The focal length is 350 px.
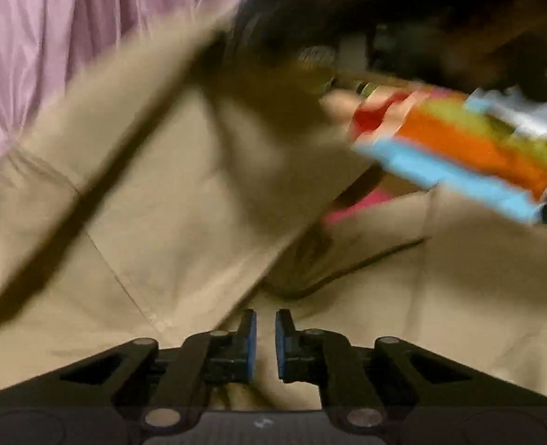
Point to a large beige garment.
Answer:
(177, 200)

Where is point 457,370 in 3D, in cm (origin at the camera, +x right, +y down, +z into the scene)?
(4.7, 3.7, 7.3)

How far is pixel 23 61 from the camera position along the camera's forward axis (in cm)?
61.8

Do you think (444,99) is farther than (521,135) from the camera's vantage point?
Yes

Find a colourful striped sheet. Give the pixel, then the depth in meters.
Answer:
[469,148], 0.423 meters

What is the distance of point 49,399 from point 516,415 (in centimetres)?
9.7

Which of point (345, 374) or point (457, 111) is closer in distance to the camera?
point (345, 374)

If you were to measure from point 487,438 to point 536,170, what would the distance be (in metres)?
0.431

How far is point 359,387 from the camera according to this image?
0.070 meters

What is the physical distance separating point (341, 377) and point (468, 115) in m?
0.538

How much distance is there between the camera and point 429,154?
0.454 metres

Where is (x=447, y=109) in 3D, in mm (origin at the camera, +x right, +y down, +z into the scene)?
(284, -186, 494)

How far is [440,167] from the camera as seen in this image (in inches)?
16.33

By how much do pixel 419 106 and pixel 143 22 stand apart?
3.121ft

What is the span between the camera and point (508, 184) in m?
0.361

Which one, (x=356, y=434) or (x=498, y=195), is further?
(x=498, y=195)

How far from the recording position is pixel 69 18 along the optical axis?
731 millimetres

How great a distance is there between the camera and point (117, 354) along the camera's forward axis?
84 millimetres

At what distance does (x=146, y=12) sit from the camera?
3.185 ft
